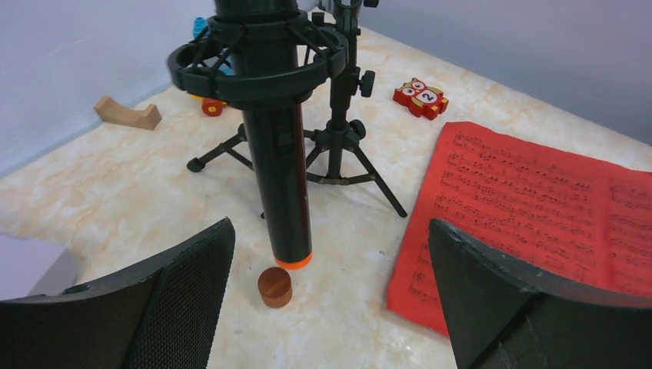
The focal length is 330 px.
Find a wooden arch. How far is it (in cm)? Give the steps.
Location: (128, 114)
Edges: (94, 107), (161, 118)
Size in pixels = sqrt((161 - 94)^2 + (118 - 107)^2) = 68 px
Actual size ≈ 8.5 cm
Depth = focal length * actual size / size in pixels = 330 * 8.5 / 68 = 41.2 cm
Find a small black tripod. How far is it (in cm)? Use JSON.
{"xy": [338, 146], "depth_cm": 33.2}
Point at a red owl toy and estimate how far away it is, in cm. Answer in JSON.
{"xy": [421, 98], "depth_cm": 47.7}
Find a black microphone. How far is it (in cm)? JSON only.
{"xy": [281, 154], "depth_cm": 20.3}
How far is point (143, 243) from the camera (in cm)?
34.3
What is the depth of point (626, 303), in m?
0.055
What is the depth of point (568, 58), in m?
0.515
